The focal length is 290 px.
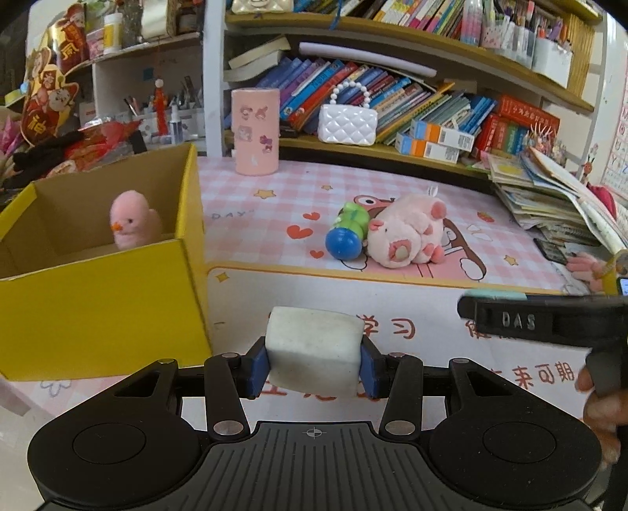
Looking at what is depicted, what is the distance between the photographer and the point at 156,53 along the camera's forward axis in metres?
0.661

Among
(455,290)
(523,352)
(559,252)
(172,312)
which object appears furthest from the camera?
(559,252)

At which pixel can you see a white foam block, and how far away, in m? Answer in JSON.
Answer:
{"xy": [313, 349], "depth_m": 0.132}

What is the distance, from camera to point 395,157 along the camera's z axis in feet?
1.954

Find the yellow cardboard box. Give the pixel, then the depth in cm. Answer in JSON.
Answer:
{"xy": [98, 311], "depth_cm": 14.8}

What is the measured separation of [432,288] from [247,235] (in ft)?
0.771

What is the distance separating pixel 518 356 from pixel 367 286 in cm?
18.4

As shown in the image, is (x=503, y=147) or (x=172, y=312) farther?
(x=503, y=147)

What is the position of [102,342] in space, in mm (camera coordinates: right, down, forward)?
(-154, 51, 165)

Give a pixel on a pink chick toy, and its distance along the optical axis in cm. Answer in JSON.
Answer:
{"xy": [134, 225], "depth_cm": 25.5}

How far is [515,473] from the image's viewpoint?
3.8 cm

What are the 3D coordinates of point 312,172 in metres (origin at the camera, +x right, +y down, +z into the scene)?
(-0.008, -0.192, 0.552)

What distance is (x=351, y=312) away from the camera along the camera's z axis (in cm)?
27.8

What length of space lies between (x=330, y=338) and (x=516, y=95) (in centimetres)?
91.9

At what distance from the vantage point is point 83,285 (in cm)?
13.3

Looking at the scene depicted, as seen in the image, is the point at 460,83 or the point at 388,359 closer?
the point at 388,359

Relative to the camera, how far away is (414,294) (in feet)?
1.000

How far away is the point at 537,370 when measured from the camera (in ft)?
0.741

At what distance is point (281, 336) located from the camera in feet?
0.450

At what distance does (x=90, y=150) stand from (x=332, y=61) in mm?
606
